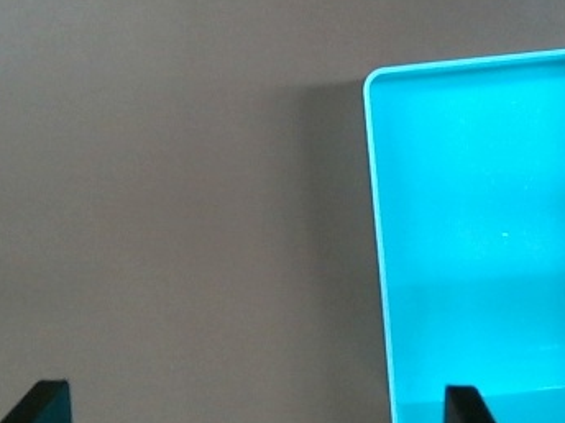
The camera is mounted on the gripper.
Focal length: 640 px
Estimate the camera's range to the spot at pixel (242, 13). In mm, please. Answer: 510 millimeters.
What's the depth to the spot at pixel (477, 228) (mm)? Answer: 541 millimeters.
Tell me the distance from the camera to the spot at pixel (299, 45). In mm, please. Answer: 513 millimeters.
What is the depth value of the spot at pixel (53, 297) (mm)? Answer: 566 millimeters.
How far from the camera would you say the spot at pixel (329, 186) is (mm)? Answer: 537 millimeters.
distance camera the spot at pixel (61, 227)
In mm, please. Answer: 552 millimeters.
